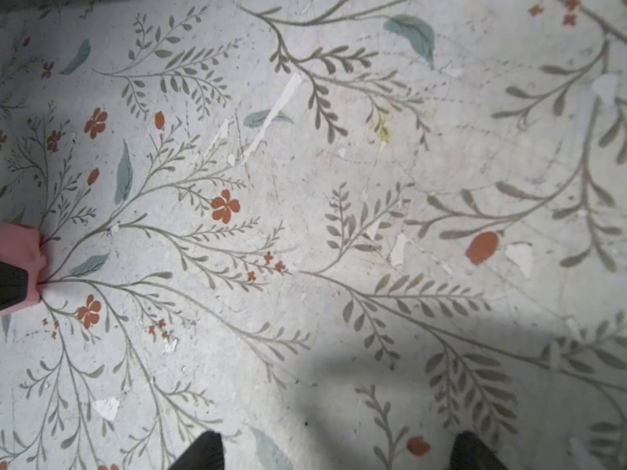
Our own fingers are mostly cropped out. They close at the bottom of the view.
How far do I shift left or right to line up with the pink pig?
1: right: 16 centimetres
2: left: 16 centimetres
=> 2
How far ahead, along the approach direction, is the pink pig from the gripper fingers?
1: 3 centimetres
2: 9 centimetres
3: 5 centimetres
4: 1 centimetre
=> 2
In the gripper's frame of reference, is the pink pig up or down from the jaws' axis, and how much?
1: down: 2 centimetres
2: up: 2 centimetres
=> 2
